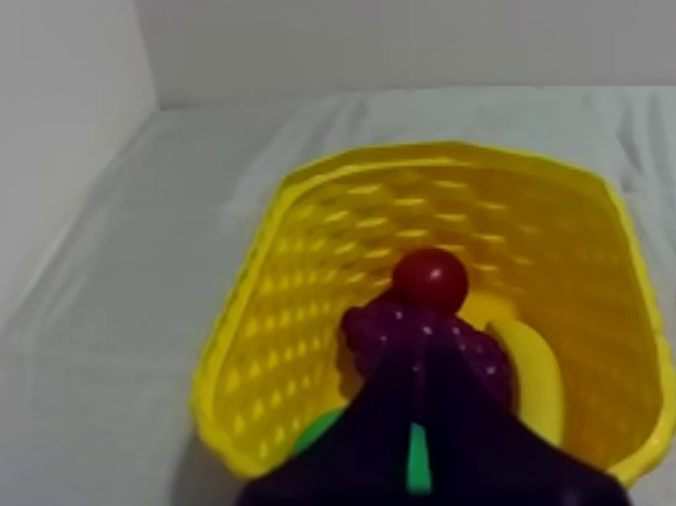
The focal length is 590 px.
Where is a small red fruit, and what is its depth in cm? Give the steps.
Pixel: (429, 277)
Edge pixels: (399, 265), (467, 292)
Apparent size = sqrt((467 - 399)**2 + (292 - 265)**2) = 73 px
Physical size ~ 4.5 cm
Depth = focal length * physical size / apparent size = 590 * 4.5 / 73 = 36.4 cm
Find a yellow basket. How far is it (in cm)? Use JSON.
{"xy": [507, 207], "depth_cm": 36.9}
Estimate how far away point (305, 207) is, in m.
0.344
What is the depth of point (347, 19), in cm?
65.7
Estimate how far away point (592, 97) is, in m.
0.643
